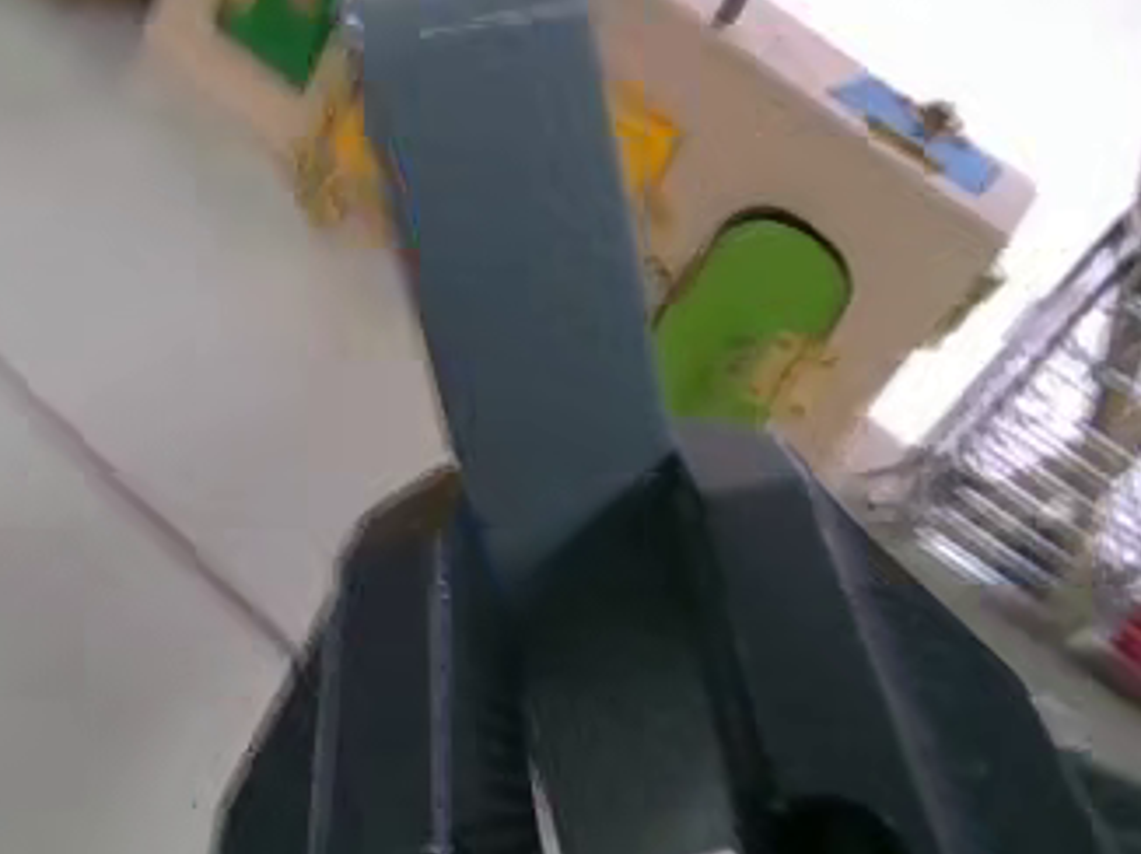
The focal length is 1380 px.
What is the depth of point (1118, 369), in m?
0.452
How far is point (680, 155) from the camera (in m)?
0.428
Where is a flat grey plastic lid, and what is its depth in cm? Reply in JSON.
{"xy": [512, 243], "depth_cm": 8.4}
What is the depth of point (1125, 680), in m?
0.451
